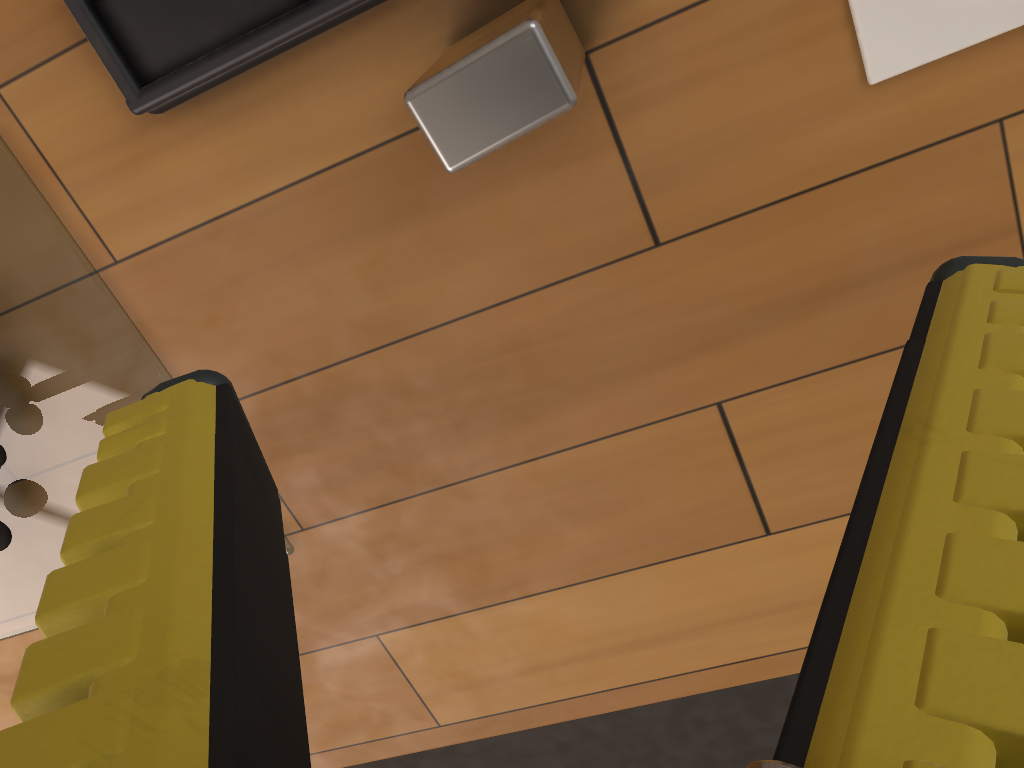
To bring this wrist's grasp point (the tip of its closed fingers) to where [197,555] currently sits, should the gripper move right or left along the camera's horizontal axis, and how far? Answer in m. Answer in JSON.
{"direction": "left", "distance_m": 0.045}

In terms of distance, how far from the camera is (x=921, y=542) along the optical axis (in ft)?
0.248

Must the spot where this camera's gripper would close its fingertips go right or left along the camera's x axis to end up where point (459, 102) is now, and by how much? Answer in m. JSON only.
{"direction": "left", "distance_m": 0.024}

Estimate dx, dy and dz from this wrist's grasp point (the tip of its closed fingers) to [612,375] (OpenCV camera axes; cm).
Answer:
(3.6, -0.6, 24.2)

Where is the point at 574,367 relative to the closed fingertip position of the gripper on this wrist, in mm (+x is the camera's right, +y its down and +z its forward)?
(19, -9, 242)

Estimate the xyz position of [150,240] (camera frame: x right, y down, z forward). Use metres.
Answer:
(-0.156, -0.062, 0.372)

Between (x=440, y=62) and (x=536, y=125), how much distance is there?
4.6 centimetres

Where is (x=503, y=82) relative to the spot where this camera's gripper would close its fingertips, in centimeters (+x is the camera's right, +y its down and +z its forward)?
(-1.1, -8.8, 10.7)

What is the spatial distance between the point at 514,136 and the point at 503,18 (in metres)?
0.060

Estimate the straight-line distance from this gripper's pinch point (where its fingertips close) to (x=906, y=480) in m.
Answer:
0.064

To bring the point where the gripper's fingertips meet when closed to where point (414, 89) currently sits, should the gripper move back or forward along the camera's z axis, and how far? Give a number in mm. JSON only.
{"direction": "forward", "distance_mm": 112}

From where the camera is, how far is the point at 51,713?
8.0cm

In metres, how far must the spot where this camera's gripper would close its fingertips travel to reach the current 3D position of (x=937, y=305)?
0.056

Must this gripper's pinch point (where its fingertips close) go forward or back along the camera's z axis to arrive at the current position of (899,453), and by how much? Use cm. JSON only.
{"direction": "back", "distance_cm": 5.1}

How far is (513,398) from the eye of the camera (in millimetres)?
393

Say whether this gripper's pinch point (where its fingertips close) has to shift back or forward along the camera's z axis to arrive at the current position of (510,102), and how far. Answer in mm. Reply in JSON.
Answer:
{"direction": "forward", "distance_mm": 110}

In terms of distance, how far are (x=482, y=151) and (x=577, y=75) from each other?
4.0 centimetres

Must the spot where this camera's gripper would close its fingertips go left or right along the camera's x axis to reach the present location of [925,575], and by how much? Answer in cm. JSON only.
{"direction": "right", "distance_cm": 2.6}

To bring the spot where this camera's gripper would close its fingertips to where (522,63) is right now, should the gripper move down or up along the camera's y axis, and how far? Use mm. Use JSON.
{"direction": "up", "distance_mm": 93}

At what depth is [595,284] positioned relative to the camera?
361mm
